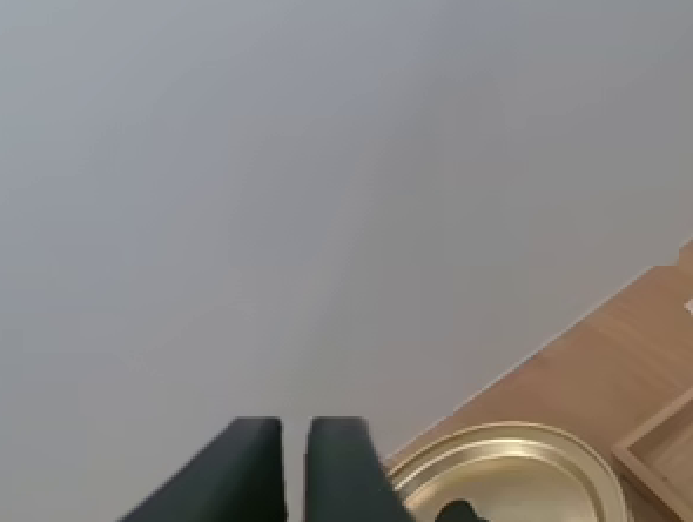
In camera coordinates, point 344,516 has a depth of 9.0 centimetres.
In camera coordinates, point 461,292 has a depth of 65.5 centimetres.
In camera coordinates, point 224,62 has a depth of 54.6 centimetres.
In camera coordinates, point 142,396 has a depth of 60.5 centimetres.
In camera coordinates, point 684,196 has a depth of 68.9 centimetres.
